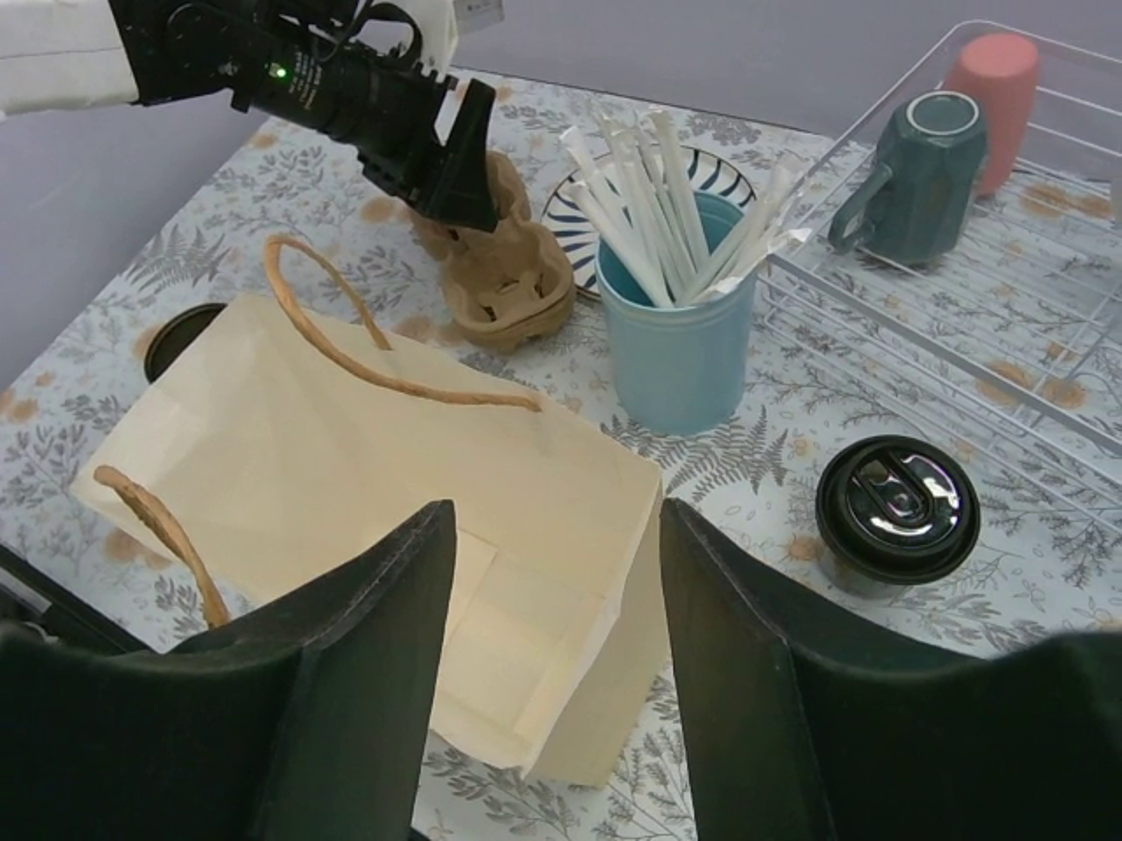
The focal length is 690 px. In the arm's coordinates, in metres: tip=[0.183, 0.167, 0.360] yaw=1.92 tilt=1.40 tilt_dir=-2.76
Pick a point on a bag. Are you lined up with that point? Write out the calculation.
Bag: at (286, 442)
Going straight down, the gripper lands at: (604, 623)
Offset right in the picture ~ -0.174 m
Offset up in the picture ~ 0.116 m
Picture right, in the arm's axes = (cos(yaw), sin(yaw)) = (cos(1.92), sin(1.92)) = (-0.342, 0.940)
Picture up, in the arm's axes = (-sin(yaw), cos(yaw)) = (-0.940, -0.342)
Move = offset right * picture right + offset up * picture up = -0.174 * (-0.342, 0.940) + 0.116 * (-0.940, -0.342) = (-0.050, -0.203) m
Goal = tip + move = (0.183, 0.167) + (-0.050, -0.203) = (0.133, -0.036) m
Length of the move = sqrt((-0.050)**2 + (-0.203)**2) = 0.209 m
Lined up (within 0.02 m)? 0.209 >= 0.02, so no
